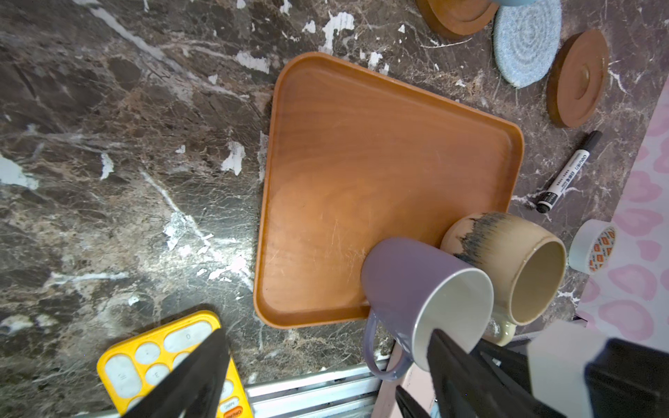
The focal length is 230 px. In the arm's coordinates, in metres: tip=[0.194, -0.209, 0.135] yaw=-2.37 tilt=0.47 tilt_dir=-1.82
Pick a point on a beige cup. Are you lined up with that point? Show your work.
Beige cup: pixel (507, 264)
Spot straight below the gripper: (271, 239)
Error right in the image ~ 0.187 m
Error up in the image ~ -0.021 m
Image right, in the arm's axes = (cos(yaw), sin(yaw)) = (cos(-2.37), sin(-2.37)) = (-0.717, -0.697)
Image up, in the arm's axes = (-sin(yaw), cos(yaw)) = (0.697, -0.717)
Move = error right * image right + error up * image up = 0.187 * (-0.717, -0.697) + (-0.021) * (0.697, -0.717) = (-0.149, -0.115) m
Goal = tip + move = (0.194, -0.209) + (-0.149, -0.115) = (0.045, -0.324) m
Length of the move = sqrt((-0.149)**2 + (-0.115)**2) = 0.188 m
Lined up (within 0.02 m)? 0.188 >= 0.02, so no
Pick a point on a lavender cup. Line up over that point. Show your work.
Lavender cup: pixel (416, 289)
Spot straight below the gripper: (271, 239)
Error right in the image ~ 0.093 m
Error up in the image ~ -0.026 m
Image right, in the arm's axes = (cos(yaw), sin(yaw)) = (cos(-2.37), sin(-2.37)) = (-0.717, -0.697)
Image up, in the arm's axes = (-sin(yaw), cos(yaw)) = (0.697, -0.717)
Move = error right * image right + error up * image up = 0.093 * (-0.717, -0.697) + (-0.026) * (0.697, -0.717) = (-0.085, -0.046) m
Goal = tip + move = (0.194, -0.209) + (-0.085, -0.046) = (0.109, -0.255) m
Length of the move = sqrt((-0.085)**2 + (-0.046)**2) = 0.097 m
Lined up to begin with (within 0.02 m)? 0.097 >= 0.02, so no
